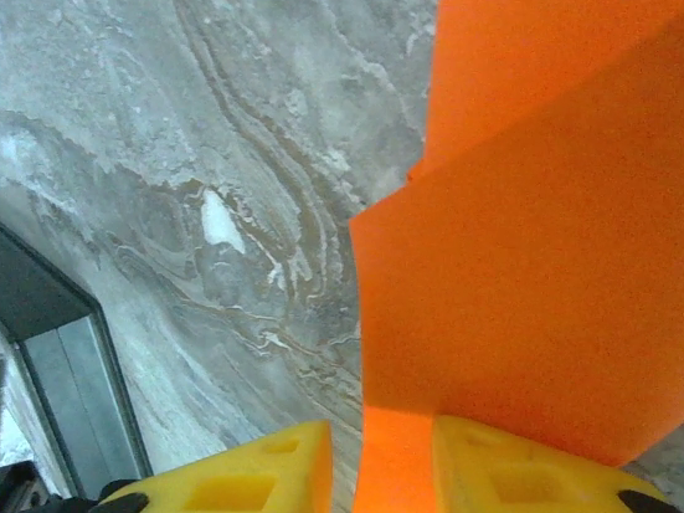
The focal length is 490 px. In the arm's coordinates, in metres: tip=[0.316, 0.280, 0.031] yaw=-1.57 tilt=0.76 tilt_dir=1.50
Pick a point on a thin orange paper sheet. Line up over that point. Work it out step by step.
Thin orange paper sheet: pixel (567, 285)
Going straight down, the gripper lands at: (405, 423)
Gap right in the image ≈ 0.028 m
Gap up in the image ≈ 0.038 m
Image right, in the arm's axes = (cos(yaw), sin(yaw)) = (cos(-1.57), sin(-1.57)) = (0.001, -1.000)
Image up, in the arm's axes = (-sin(yaw), cos(yaw)) = (1.000, 0.001)
Move = gap right × image right + gap up × image up = 0.028 × (0.001, -1.000) + 0.038 × (1.000, 0.001) = (0.038, -0.028) m
New position = tip + move = (0.316, 0.280) + (0.038, -0.028) = (0.354, 0.252) m
Length of the move = √(0.038² + (-0.028)²) = 0.047 m
Lined up already (within 0.02 m)? 0.047 ≥ 0.02, so no
